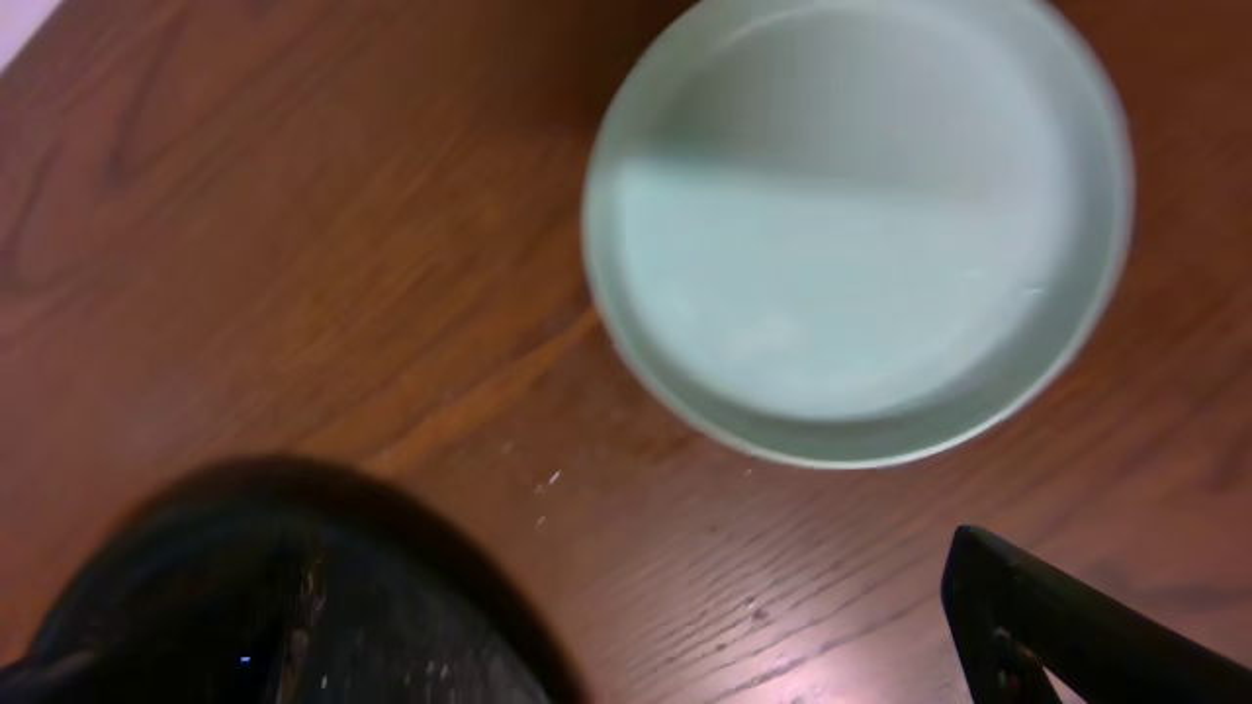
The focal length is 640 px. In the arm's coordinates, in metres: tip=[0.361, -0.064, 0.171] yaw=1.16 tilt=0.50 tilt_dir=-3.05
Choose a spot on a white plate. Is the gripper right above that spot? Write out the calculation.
White plate: at (863, 192)
Where the gripper would land: (726, 441)
Error right in the image ≈ 0.052 m
Error up in the image ≈ 0.098 m
Image right, in the arm's axes = (cos(yaw), sin(yaw)) = (cos(1.16), sin(1.16)) = (0.399, 0.917)
Image up, in the arm's axes = (-sin(yaw), cos(yaw)) = (-0.917, 0.399)
Move = error right × image right + error up × image up = 0.052 × (0.399, 0.917) + 0.098 × (-0.917, 0.399) = (-0.069, 0.087) m
Target = tip + move = (0.361, -0.064) + (-0.069, 0.087) = (0.292, 0.023) m
Distance to move = √((-0.069)² + 0.087²) = 0.111 m
Lined up (within 0.02 m)? 0.111 ≥ 0.02, so no
